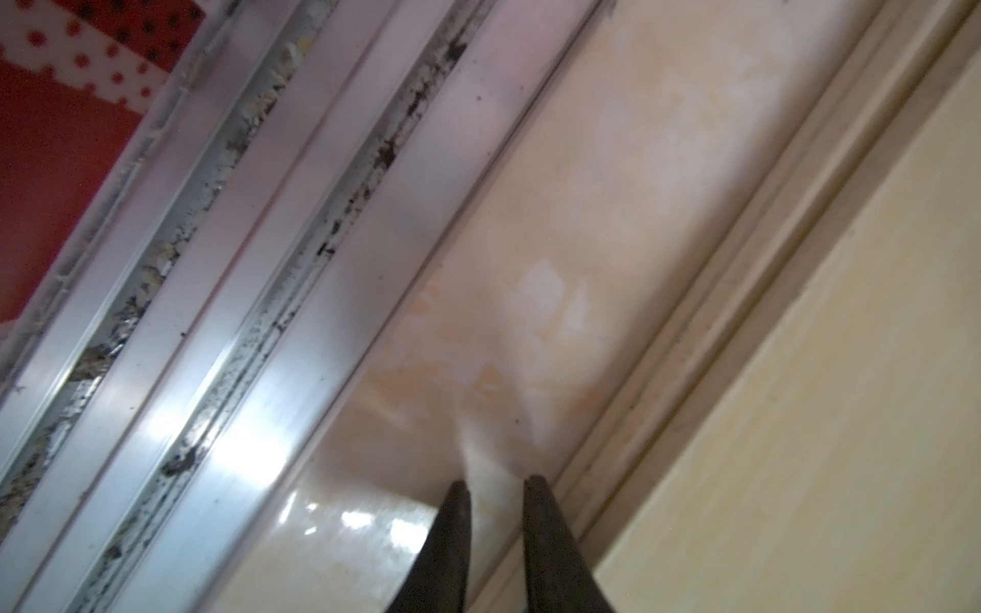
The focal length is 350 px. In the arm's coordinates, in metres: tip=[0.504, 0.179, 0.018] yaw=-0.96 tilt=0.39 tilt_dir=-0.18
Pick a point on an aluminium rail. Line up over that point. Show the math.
Aluminium rail: pixel (239, 318)
Going straight down, the gripper lands at: (492, 489)
Offset right in the picture: about -0.064 m
Offset up in the picture: about 0.047 m
Picture right, in the arm's axes = (cos(yaw), sin(yaw)) = (cos(-0.96), sin(-0.96)) = (0.574, -0.819)
Picture up, in the arm's axes = (-sin(yaw), cos(yaw)) = (0.819, 0.574)
Move = offset right * picture right + offset up * picture up = -0.064 * (0.574, -0.819) + 0.047 * (0.819, 0.574) = (0.002, 0.079) m
New position = tip + move = (0.504, 0.179) + (0.002, 0.079) = (0.506, 0.258) m
Length of the move = sqrt(0.002^2 + 0.079^2) = 0.079 m
Lined up to begin with (within 0.02 m)? 0.079 >= 0.02, so no
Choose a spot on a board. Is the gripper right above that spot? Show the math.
Board: pixel (823, 397)
Going straight down, the gripper lands at: (492, 489)
Offset right in the picture: about 0.094 m
Offset up in the picture: about 0.022 m
Picture right, in the arm's axes = (cos(yaw), sin(yaw)) = (cos(-0.96), sin(-0.96)) = (0.574, -0.819)
Picture up, in the arm's axes = (-sin(yaw), cos(yaw)) = (0.819, 0.574)
Move = offset right * picture right + offset up * picture up = 0.094 * (0.574, -0.819) + 0.022 * (0.819, 0.574) = (0.072, -0.064) m
New position = tip + move = (0.504, 0.179) + (0.072, -0.064) = (0.576, 0.115) m
Length of the move = sqrt(0.072^2 + (-0.064)^2) = 0.096 m
Lined up (within 0.02 m)? 0.096 >= 0.02, so no
